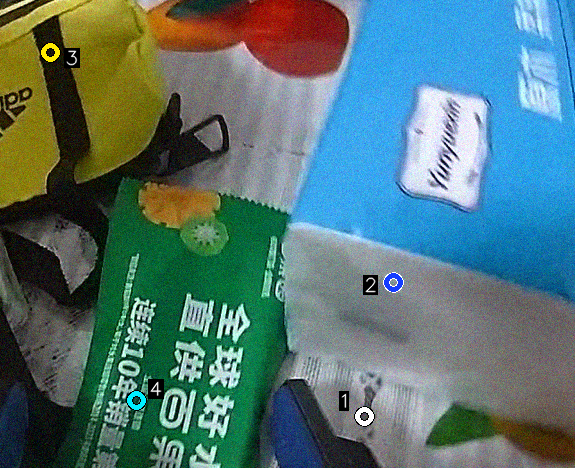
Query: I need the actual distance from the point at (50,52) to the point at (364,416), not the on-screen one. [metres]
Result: 0.143
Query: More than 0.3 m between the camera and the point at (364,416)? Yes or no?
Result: no
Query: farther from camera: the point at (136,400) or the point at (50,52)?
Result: point at (50,52)
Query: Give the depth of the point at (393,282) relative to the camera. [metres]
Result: 0.096
